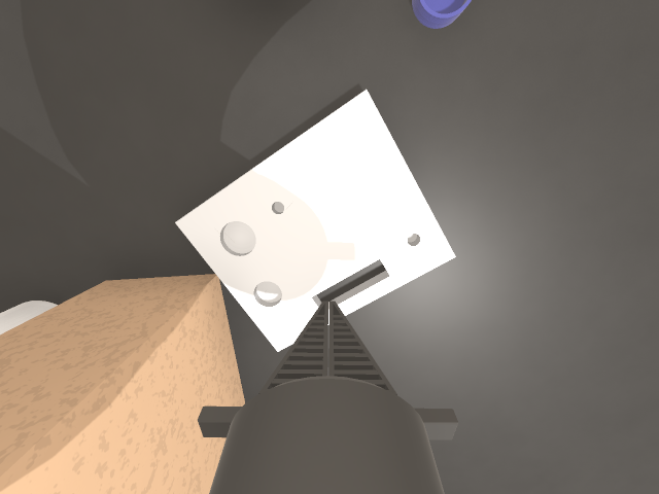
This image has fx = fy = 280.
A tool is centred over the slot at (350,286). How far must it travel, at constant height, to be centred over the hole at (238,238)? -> 84 mm
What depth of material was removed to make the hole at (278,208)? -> 7 mm
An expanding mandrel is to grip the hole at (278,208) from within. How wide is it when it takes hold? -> 8 mm
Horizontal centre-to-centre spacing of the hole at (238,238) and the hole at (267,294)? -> 45 mm
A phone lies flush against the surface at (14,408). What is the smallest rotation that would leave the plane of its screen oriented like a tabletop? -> 90 deg
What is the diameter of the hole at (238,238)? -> 25 mm
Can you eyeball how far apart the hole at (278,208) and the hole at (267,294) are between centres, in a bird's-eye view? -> 63 mm
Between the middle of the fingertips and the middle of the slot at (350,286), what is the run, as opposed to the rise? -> 14 mm
